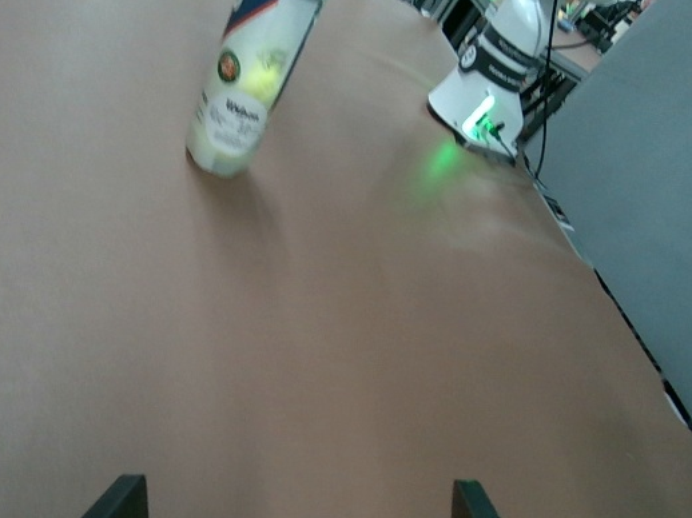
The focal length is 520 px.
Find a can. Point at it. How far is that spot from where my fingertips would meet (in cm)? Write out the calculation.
Where the fingertips would meet: pixel (301, 508), depth ≈ 16.4 cm
Can: pixel (271, 19), depth ≈ 45.1 cm
Forward = object depth - fingertip depth = 45.1 - 16.4 = 28.7 cm
Right of the fingertips ≈ -4.4 cm
Down from the fingertips ≈ -32.0 cm
Distance = √(forward² + right² + down²) = √(28.7² + (-4.4)² + (-32.0)²) = 43.2 cm
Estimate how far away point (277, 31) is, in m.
0.46
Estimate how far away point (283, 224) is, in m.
0.58
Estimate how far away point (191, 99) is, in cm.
64.7
